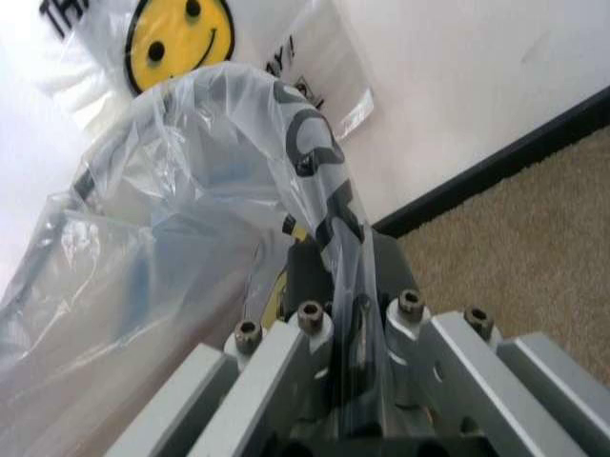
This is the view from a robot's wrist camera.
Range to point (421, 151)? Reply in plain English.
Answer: Roughly 46.0 centimeters.
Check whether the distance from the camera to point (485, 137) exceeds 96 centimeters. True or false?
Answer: false
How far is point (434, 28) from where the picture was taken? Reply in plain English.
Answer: It's about 35.4 centimeters away.
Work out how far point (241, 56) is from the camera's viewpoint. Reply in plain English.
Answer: It's about 33.9 centimeters away.
